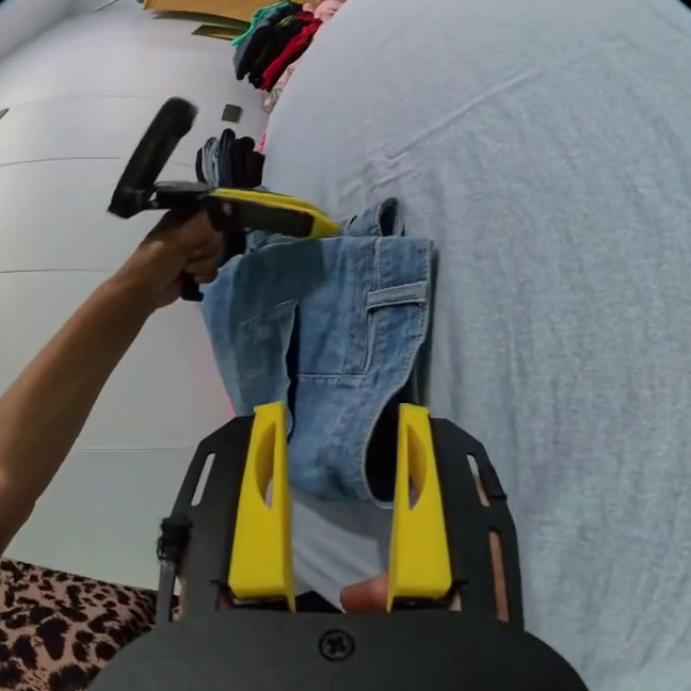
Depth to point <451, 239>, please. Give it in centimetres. I'd say 17.8 centimetres.
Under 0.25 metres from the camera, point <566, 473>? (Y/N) Y
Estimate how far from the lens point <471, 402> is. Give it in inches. Around 5.9 inches.
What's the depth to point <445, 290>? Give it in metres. Estimated at 0.176 metres.
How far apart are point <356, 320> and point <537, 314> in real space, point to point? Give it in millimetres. My estimate is 126 millimetres.
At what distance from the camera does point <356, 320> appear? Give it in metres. Its depth is about 0.223 metres.
